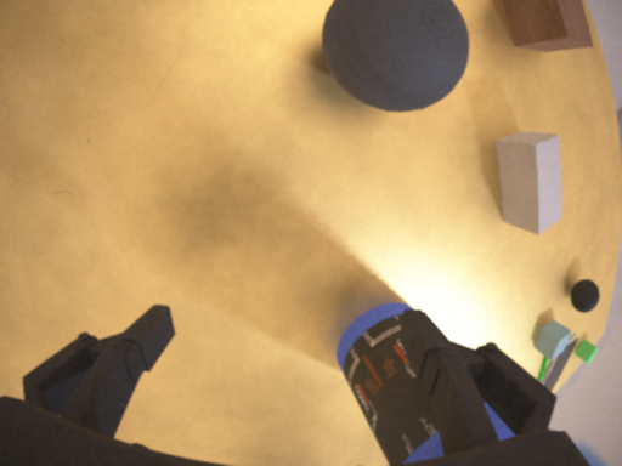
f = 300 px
Does the ball located at (396, 51) appear on the left or right relative to the tool tip?
=> right
Tell me the distance from the camera to the box located at (530, 180). (in cm) Roughly is fine. Just the number.
=> 16
Looking at the image, how far left or right of the fingertips is the ball located at (584, 295) in cm? Roughly is fine.
=> 34 to the right
